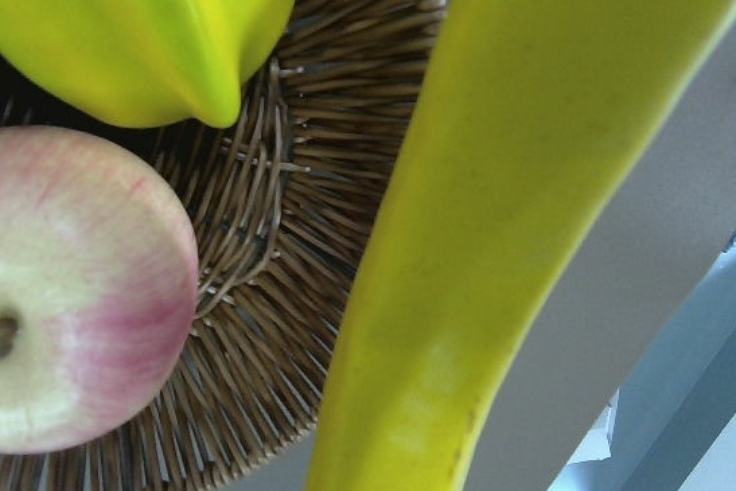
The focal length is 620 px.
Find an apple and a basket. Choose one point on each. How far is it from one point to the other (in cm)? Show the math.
Apple: at (28, 285), depth ≈ 13.4 cm
Basket: at (312, 206), depth ≈ 20.0 cm
Gap in the image plane ≈ 6.5 cm
Depth gap = 20.0 - 13.4 = 6.6 cm
Total distance = √(gap in the image plane² + depth gap²) = √(6.5² + 6.6²) = 9.3 cm
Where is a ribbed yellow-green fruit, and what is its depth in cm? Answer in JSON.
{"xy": [123, 3], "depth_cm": 11.6}
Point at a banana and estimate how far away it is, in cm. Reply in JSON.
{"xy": [446, 258], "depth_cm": 10.7}
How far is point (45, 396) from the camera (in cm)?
14.0
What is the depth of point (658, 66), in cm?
9.4
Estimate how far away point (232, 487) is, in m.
0.27
